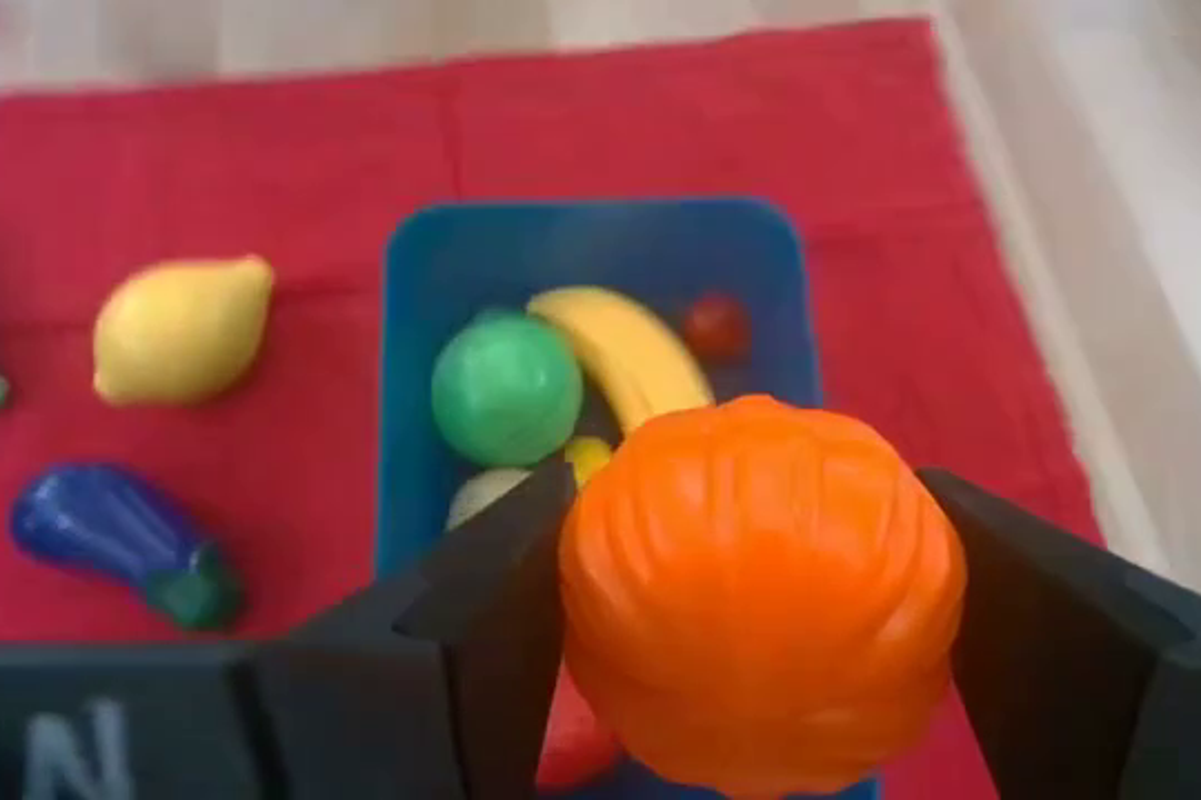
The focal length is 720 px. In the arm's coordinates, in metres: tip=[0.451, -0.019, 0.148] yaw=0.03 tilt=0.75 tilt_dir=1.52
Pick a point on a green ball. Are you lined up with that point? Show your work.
Green ball: at (505, 367)
Going straight down, the gripper lands at: (747, 517)
Offset right in the image ~ -0.057 m
Offset up in the image ~ 0.067 m
Image right, in the arm's axes = (cos(yaw), sin(yaw)) = (cos(0.03), sin(0.03)) = (1.000, 0.030)
Image up, in the arm's axes = (-sin(yaw), cos(yaw)) = (-0.030, 1.000)
Move = offset right * image right + offset up * image up = -0.057 * (1.000, 0.030) + 0.067 * (-0.030, 1.000) = (-0.059, 0.065) m
New position = tip + move = (0.451, -0.019) + (-0.059, 0.065) = (0.392, 0.046) m
Distance to move = sqrt((-0.059)**2 + 0.065**2) = 0.088 m
Lined up (within 0.02 m)? 0.088 >= 0.02, so no
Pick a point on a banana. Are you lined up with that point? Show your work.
Banana: at (632, 356)
Going straight down, the gripper lands at: (747, 517)
Offset right in the image ~ -0.019 m
Offset up in the image ~ 0.079 m
Image right, in the arm's axes = (cos(yaw), sin(yaw)) = (cos(0.03), sin(0.03)) = (1.000, 0.030)
Image up, in the arm's axes = (-sin(yaw), cos(yaw)) = (-0.030, 1.000)
Move = offset right * image right + offset up * image up = -0.019 * (1.000, 0.030) + 0.079 * (-0.030, 1.000) = (-0.021, 0.078) m
New position = tip + move = (0.451, -0.019) + (-0.021, 0.078) = (0.430, 0.059) m
Distance to move = sqrt((-0.021)**2 + 0.078**2) = 0.081 m
Lined up (within 0.02 m)? 0.081 >= 0.02, so no
